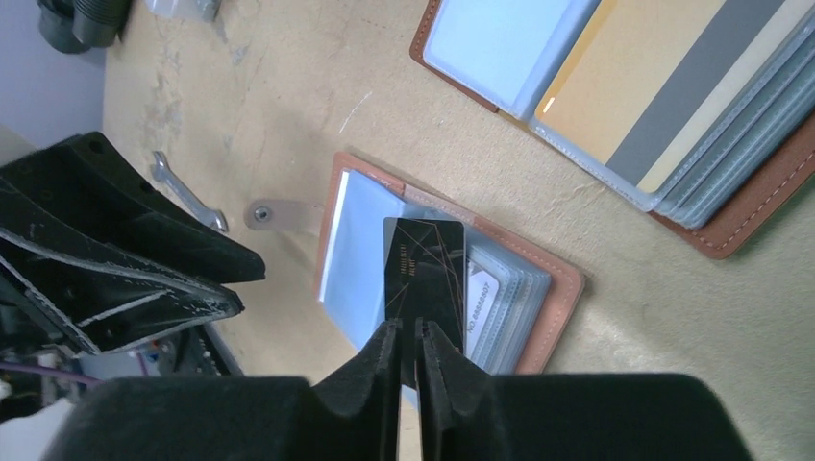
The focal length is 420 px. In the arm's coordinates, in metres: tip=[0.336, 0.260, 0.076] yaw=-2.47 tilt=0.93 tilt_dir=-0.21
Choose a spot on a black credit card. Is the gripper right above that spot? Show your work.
Black credit card: pixel (426, 263)
Where the gripper would land: (466, 288)
Offset right in the picture ~ -0.020 m
Offset up in the picture ~ 0.008 m
Picture right, in the arm's axes = (cos(yaw), sin(yaw)) = (cos(-2.47), sin(-2.47)) = (-0.783, -0.622)
Picture up, in the arm's axes = (-sin(yaw), cos(yaw)) = (0.622, -0.783)
Move = offset right * picture right + offset up * picture up = -0.020 * (-0.783, -0.622) + 0.008 * (0.622, -0.783) = (0.021, 0.006) m
Goal = tip + move = (0.336, 0.260) + (0.021, 0.006) = (0.357, 0.266) m
Length of the move = sqrt(0.021**2 + 0.006**2) = 0.022 m
Lined up (within 0.02 m)? 0.022 >= 0.02, so no
